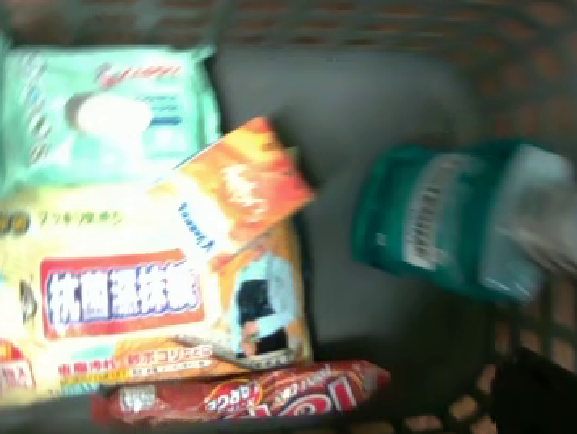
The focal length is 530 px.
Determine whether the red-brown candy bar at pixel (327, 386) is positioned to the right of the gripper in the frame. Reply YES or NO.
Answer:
YES
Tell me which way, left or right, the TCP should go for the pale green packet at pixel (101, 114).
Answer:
Left
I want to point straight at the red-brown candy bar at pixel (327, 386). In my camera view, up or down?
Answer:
Down
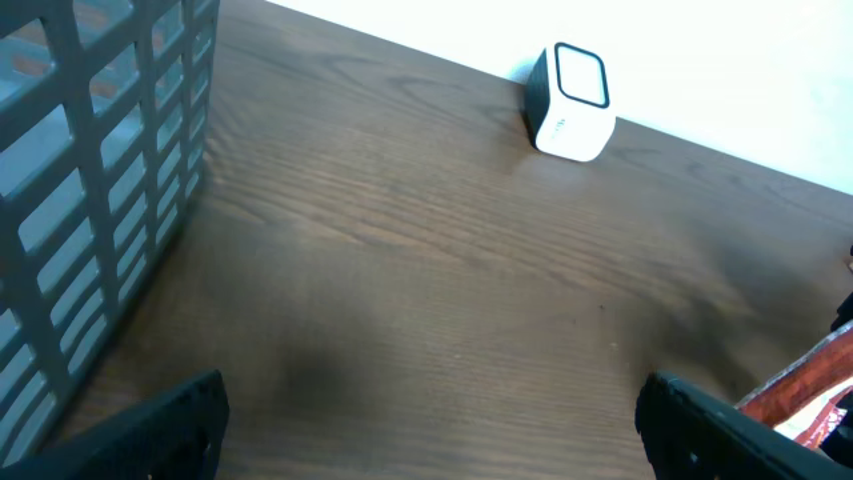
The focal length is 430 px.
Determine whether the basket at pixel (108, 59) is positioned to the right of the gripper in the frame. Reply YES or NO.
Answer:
NO
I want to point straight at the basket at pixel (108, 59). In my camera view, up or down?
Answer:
Up
